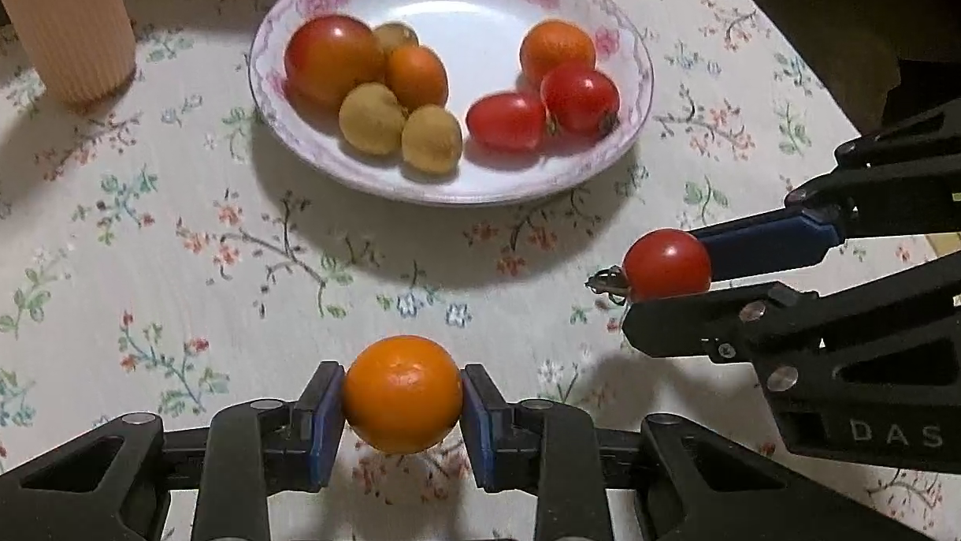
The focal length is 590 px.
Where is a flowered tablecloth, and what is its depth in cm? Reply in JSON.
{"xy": [13, 263], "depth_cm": 22.1}
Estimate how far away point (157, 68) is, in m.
0.29
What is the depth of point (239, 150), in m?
0.26
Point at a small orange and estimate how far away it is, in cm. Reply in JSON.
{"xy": [403, 394], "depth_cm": 12.9}
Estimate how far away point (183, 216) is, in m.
0.24
